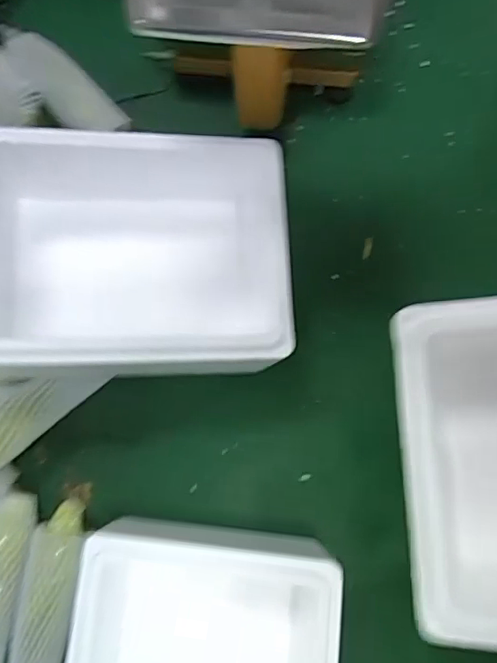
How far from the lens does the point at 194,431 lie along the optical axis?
2.410ft

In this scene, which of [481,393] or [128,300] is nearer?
[481,393]

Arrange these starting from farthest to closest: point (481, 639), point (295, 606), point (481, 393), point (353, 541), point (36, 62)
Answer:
point (36, 62) > point (353, 541) > point (295, 606) > point (481, 393) > point (481, 639)

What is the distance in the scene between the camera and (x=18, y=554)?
631 millimetres

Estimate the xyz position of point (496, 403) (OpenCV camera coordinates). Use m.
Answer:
(0.238, 0.069, 0.535)

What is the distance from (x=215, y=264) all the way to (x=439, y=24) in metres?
0.500

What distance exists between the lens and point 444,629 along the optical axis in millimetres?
426

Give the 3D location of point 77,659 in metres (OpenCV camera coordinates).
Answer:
(-0.192, 0.367, 0.603)

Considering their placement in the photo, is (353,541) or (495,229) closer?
(353,541)

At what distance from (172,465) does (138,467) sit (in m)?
0.044

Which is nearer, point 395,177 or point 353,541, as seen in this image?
point 353,541

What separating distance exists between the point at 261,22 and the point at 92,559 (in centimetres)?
51.3

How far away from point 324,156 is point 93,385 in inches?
18.04

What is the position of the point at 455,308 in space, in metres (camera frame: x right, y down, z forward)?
(0.165, -0.019, 0.445)

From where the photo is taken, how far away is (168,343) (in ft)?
1.847

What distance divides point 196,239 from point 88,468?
0.330m

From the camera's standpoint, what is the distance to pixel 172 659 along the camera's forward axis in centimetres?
61.1

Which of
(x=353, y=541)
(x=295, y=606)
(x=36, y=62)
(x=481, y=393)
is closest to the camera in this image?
(x=481, y=393)

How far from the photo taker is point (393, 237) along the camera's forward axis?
2.532ft

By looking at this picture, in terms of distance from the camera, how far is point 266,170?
2.160ft

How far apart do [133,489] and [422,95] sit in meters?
0.689

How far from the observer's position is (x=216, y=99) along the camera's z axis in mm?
798

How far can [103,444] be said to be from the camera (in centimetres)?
70.5
